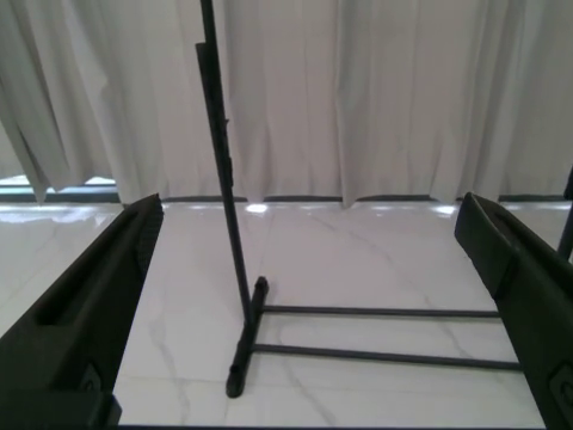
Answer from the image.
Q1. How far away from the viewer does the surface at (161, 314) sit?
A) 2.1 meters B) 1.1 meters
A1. B

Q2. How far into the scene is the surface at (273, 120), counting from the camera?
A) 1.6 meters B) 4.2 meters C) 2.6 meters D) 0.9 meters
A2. A

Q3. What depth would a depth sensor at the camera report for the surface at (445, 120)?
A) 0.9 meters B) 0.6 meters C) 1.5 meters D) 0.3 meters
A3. C

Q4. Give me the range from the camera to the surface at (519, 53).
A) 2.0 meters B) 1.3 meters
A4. B

